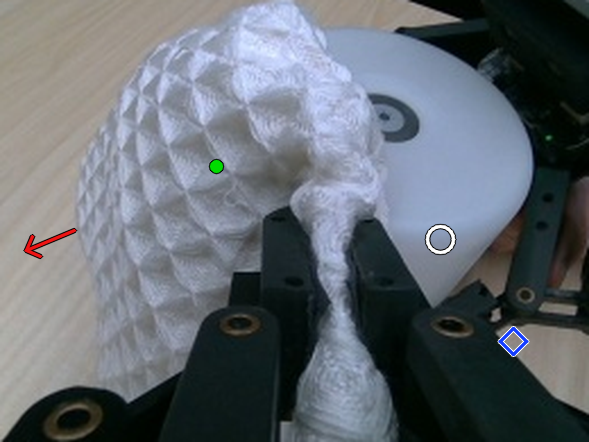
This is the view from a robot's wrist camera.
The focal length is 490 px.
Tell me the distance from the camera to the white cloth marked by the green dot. Approx. 4.2 inches
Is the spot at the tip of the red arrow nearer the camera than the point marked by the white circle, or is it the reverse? The point marked by the white circle
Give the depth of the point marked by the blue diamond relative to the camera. Approx. 9.4 inches
